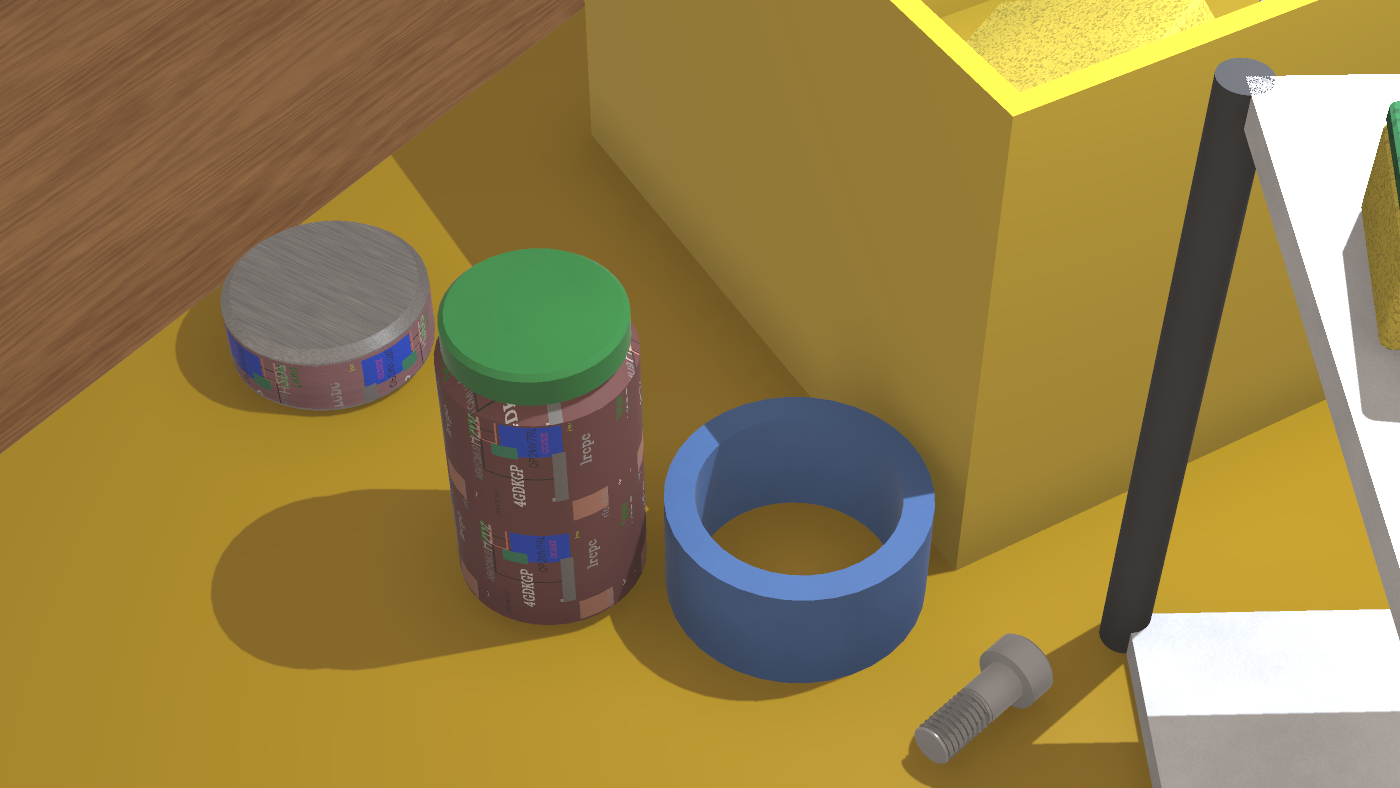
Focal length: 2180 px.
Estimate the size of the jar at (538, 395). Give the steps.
Real size ≈ 14.2 cm
Endpoints: (533, 248), (546, 624)
Apparent size = √((546 − 533)² + (624 − 248)²) = 376 px
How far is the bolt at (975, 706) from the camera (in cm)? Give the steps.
Real size ≈ 5.6 cm
Endpoints: (924, 753), (1040, 649)
Apparent size = √((1040 − 924)² + (753 − 649)²) = 156 px
Distance = focal length × real size / apparent size = 2180 × 5.6 / 156 = 78.3 cm
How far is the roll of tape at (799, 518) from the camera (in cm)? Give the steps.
Real size ≈ 10.9 cm
Endpoints: (799, 397), (799, 682)
Apparent size = 682 − 397 = 285 px
Distance = focal length × real size / apparent size = 2180 × 10.9 / 285 = 83.4 cm
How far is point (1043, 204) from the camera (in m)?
0.709
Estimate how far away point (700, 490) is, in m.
0.811
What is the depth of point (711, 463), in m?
0.813
